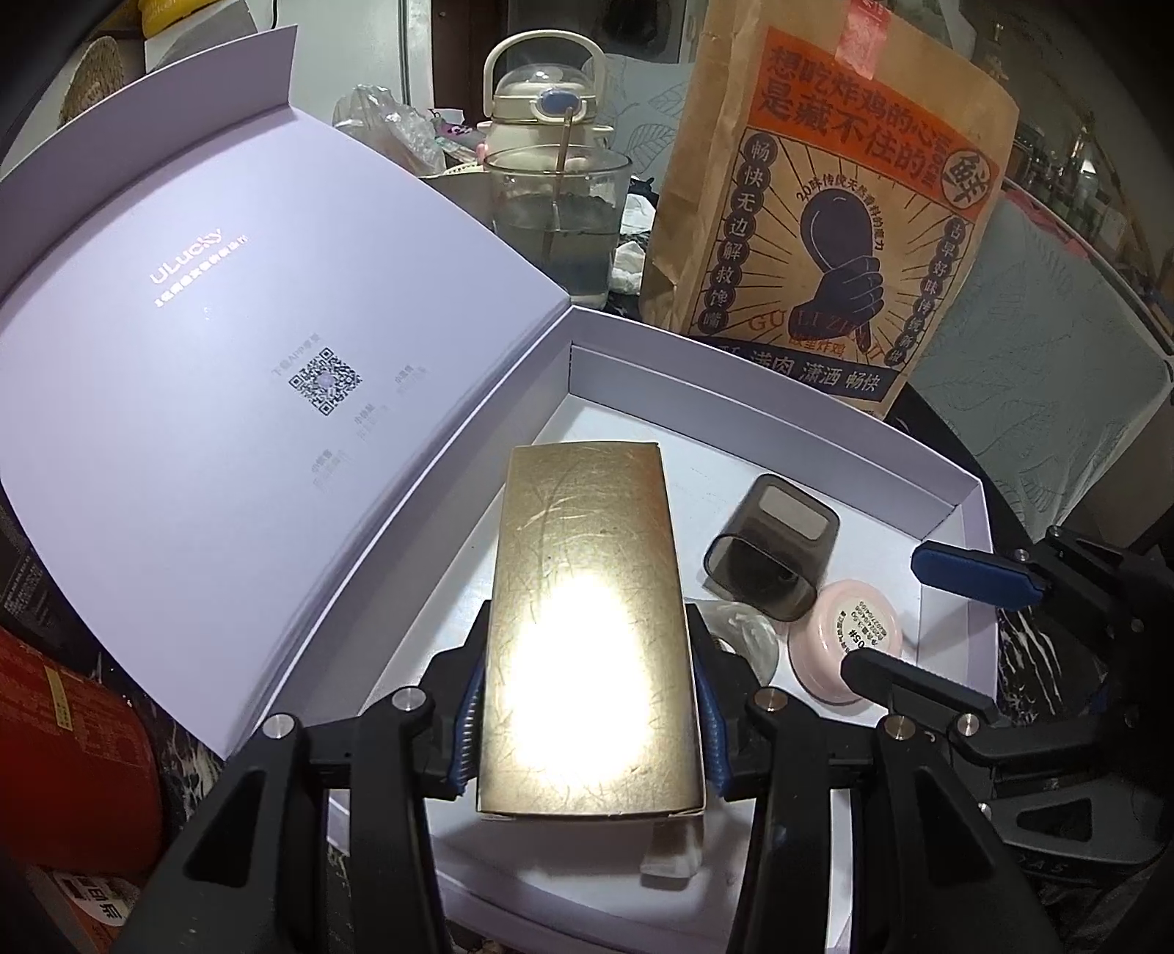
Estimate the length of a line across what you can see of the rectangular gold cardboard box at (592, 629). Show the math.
True span ≈ 4.3 cm
Edges: (489, 629), (686, 629)
Apparent span = 686 - 489 = 197 px
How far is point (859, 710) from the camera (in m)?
0.148
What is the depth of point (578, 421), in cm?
22.4
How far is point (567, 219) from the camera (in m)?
0.250
